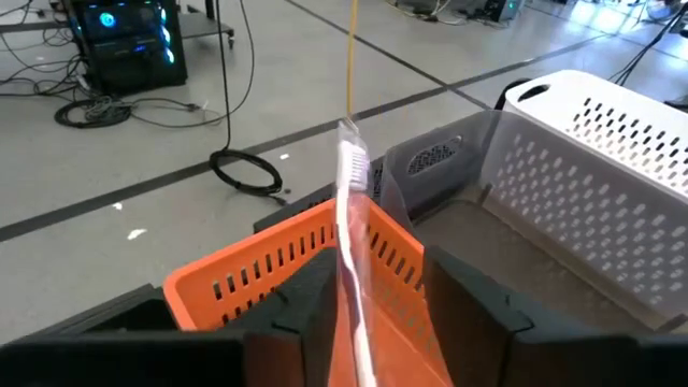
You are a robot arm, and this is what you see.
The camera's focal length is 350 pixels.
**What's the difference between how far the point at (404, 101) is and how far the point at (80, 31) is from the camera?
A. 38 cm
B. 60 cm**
B.

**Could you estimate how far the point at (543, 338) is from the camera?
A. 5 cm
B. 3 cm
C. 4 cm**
A.

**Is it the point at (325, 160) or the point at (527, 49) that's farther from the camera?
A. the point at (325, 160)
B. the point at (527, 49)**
B.

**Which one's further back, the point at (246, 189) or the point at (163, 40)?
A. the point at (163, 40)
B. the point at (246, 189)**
A.

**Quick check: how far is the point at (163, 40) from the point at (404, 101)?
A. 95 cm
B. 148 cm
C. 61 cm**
B.

